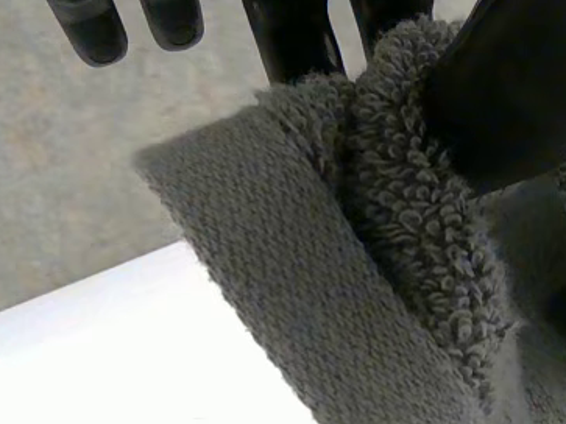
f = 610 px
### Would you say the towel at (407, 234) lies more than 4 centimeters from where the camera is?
yes

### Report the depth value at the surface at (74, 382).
approximately 49.1 centimeters

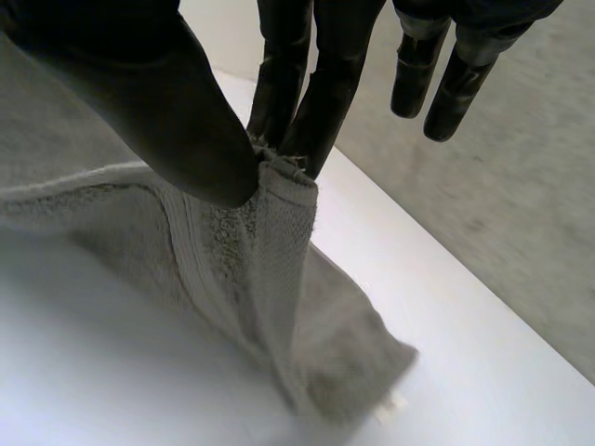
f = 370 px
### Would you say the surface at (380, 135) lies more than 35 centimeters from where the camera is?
yes

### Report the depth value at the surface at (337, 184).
approximately 73.7 centimeters

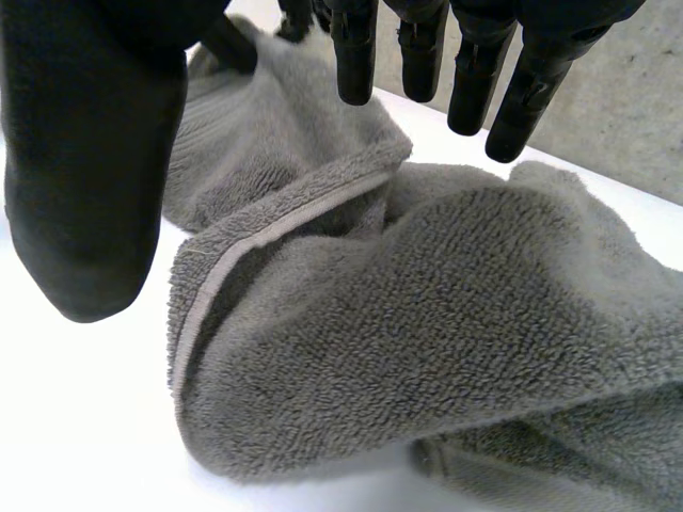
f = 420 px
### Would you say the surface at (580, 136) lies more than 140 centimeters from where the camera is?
no

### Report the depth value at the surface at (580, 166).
approximately 63.8 centimeters

